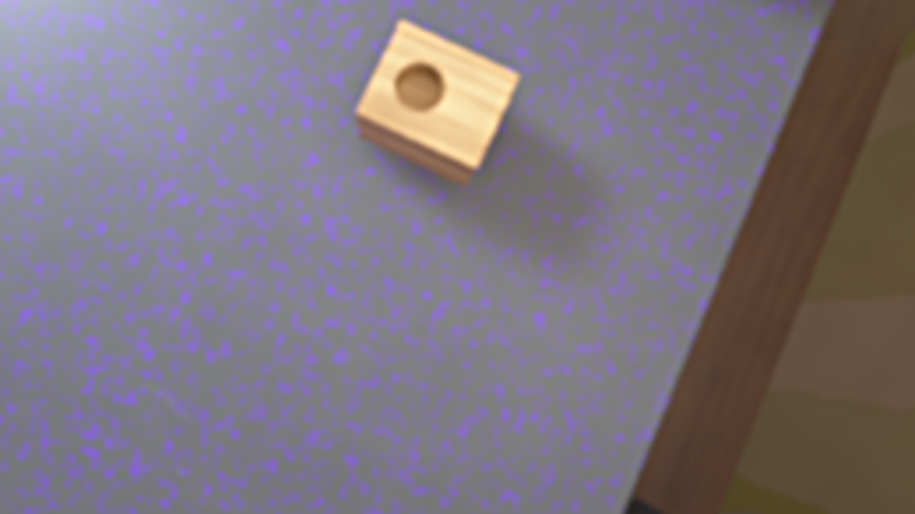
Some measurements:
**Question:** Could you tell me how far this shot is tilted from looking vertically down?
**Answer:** 7 deg

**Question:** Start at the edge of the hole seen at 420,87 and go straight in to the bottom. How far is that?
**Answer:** 2.3 centimeters

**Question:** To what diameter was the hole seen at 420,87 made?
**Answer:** 2.5 centimeters

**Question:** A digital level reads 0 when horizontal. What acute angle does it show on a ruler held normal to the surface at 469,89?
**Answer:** 90 deg

